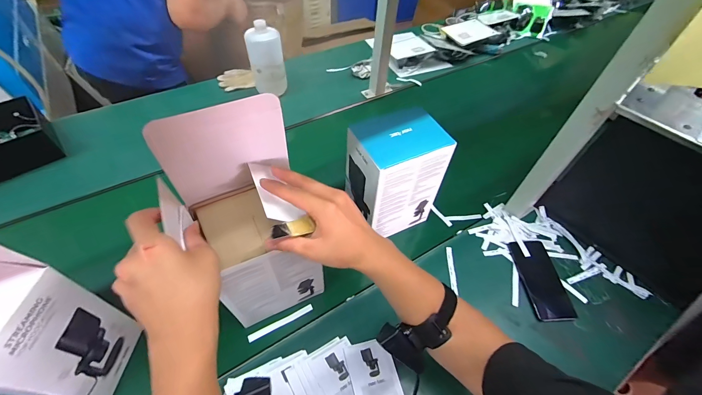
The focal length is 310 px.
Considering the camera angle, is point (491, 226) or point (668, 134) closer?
point (668, 134)

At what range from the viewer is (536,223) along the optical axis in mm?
703

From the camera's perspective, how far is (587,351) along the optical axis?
539 millimetres

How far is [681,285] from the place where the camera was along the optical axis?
2.103ft

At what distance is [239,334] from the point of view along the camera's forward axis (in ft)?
1.739

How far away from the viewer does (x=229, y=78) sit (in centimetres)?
103.3

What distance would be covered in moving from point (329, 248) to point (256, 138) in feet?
0.557

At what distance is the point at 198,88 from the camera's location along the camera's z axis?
989mm

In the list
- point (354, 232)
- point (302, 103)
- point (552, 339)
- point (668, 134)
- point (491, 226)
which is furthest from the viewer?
point (302, 103)

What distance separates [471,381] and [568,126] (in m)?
0.443

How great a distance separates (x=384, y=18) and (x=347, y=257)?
705 mm

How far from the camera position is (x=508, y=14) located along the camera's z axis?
133.4cm

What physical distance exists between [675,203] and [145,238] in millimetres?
804

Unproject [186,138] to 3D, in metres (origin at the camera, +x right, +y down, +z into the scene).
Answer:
(-0.186, -0.067, 0.350)

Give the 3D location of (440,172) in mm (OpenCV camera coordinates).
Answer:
(162, -46, 559)

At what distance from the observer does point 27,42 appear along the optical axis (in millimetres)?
1211

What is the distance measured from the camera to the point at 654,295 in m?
0.608

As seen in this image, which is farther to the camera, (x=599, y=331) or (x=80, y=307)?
(x=599, y=331)

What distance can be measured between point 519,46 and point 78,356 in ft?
5.328

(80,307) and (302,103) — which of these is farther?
(302,103)

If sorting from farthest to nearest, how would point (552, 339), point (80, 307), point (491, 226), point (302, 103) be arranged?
point (302, 103) > point (491, 226) > point (552, 339) > point (80, 307)

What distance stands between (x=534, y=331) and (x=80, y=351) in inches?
27.91

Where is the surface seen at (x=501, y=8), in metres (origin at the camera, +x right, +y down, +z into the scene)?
(0.674, -0.846, 1.387)
